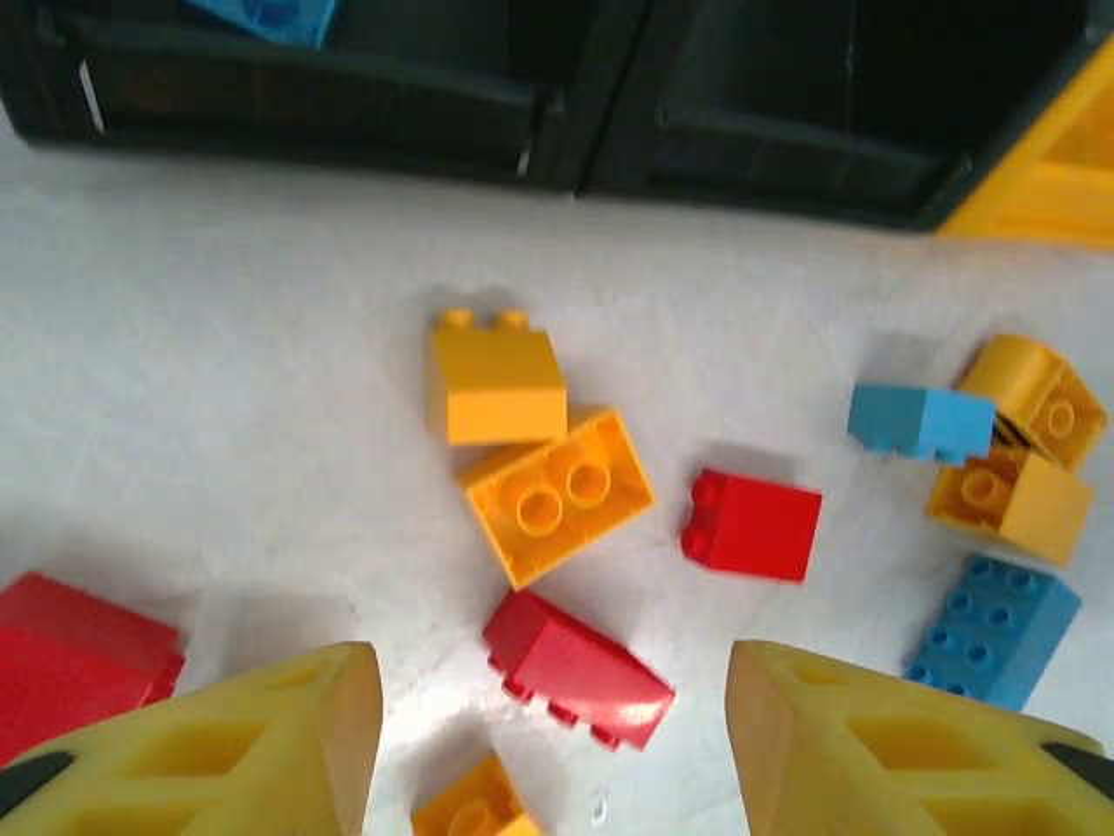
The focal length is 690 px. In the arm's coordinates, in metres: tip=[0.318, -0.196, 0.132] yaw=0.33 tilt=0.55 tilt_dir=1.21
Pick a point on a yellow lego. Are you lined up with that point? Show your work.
Yellow lego: pixel (496, 391)
Going straight down, the gripper lands at: (409, 528)
Gap right in the picture ≈ 0.017 m
Gap up in the picture ≈ 0.040 m
Picture right, in the arm's axes = (cos(yaw), sin(yaw)) = (cos(0.33), sin(0.33)) = (0.946, 0.324)
Picture up, in the arm's axes = (-sin(yaw), cos(yaw)) = (-0.324, 0.946)
Move = gap right * picture right + gap up * picture up = 0.017 * (0.946, 0.324) + 0.040 * (-0.324, 0.946) = (0.003, 0.043) m
Target = tip + move = (0.318, -0.196) + (0.003, 0.043) = (0.321, -0.153) m
Distance to move = sqrt(0.003^2 + 0.043^2) = 0.043 m
Lined up (within 0.02 m)? 0.043 >= 0.02, so no
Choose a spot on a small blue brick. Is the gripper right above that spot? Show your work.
Small blue brick: pixel (1003, 619)
Going straight down, the gripper lands at: (409, 528)
Gap right in the picture ≈ 0.211 m
Gap up in the picture ≈ -0.045 m
Picture right, in the arm's axes = (cos(yaw), sin(yaw)) = (cos(0.33), sin(0.33)) = (0.946, 0.324)
Picture up, in the arm's axes = (-sin(yaw), cos(yaw)) = (-0.324, 0.946)
Move = gap right * picture right + gap up * picture up = 0.211 * (0.946, 0.324) + (-0.045) * (-0.324, 0.946) = (0.214, 0.026) m
Target = tip + move = (0.318, -0.196) + (0.214, 0.026) = (0.532, -0.170) m
Distance to move = sqrt(0.214^2 + 0.026^2) = 0.216 m
Lined up (within 0.02 m)? 0.216 >= 0.02, so no
